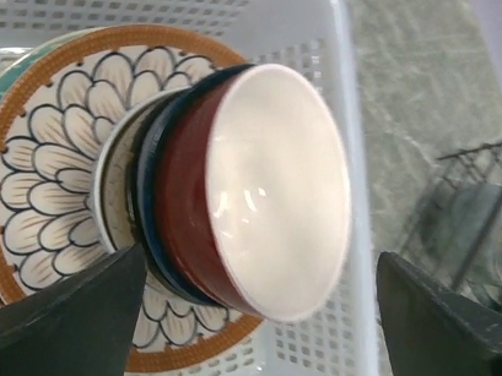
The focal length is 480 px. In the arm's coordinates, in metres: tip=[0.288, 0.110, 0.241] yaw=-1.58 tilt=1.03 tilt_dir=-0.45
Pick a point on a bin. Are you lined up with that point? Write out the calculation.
Bin: at (345, 309)
Spot straight below the gripper: (217, 250)
Gap right in the image ~ 0.158 m
Gap up in the image ~ -0.058 m
Image right, in the arm's axes = (cos(yaw), sin(yaw)) = (cos(-1.58), sin(-1.58)) = (-0.009, -1.000)
Image up, in the arm's axes = (-sin(yaw), cos(yaw)) = (1.000, -0.009)
Move = gap right * image right + gap up * image up = 0.158 * (-0.009, -1.000) + (-0.058) * (1.000, -0.009) = (-0.059, -0.157) m
Target = tip + move = (0.288, 0.110) + (-0.059, -0.157) = (0.229, -0.047) m
Distance to move = sqrt((-0.059)**2 + (-0.157)**2) = 0.168 m
Lined up (within 0.02 m)? 0.168 >= 0.02, so no
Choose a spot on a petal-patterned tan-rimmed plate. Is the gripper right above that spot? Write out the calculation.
Petal-patterned tan-rimmed plate: at (48, 168)
Spot straight below the gripper: (217, 250)
Gap right in the image ~ -0.034 m
Gap up in the image ~ 0.037 m
Image right, in the arm's axes = (cos(yaw), sin(yaw)) = (cos(-1.58), sin(-1.58)) = (-0.009, -1.000)
Image up, in the arm's axes = (-sin(yaw), cos(yaw)) = (1.000, -0.009)
Move = gap right * image right + gap up * image up = -0.034 * (-0.009, -1.000) + 0.037 * (1.000, -0.009) = (0.037, 0.034) m
Target = tip + move = (0.288, 0.110) + (0.037, 0.034) = (0.325, 0.144) m
Distance to move = sqrt(0.037**2 + 0.034**2) = 0.050 m
Lined up (within 0.02 m)? 0.050 >= 0.02, so no
